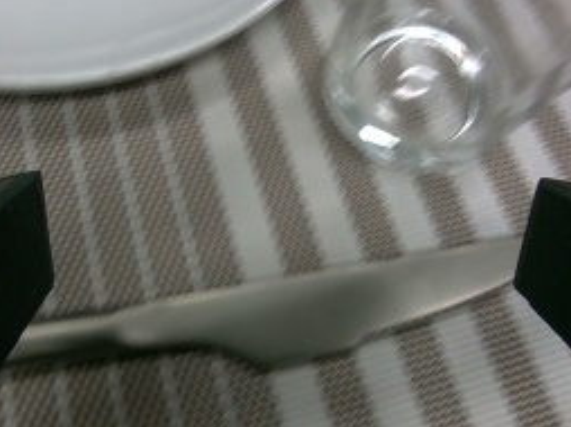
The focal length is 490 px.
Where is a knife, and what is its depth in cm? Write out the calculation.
Pixel: (279, 322)
Endpoints: (260, 282), (275, 366)
Size in pixels = √((275 − 260)² + (366 − 282)²) = 85 px
Physical size ≈ 2.1 cm
Depth = focal length × physical size / size in pixels = 490 × 2.1 / 85 = 12.1 cm
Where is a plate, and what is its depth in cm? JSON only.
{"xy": [21, 1], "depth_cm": 15.7}
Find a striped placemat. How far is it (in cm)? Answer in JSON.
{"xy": [212, 192], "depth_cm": 14.1}
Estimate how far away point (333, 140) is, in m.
0.15
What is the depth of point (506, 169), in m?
0.15
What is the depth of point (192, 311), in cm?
12.4
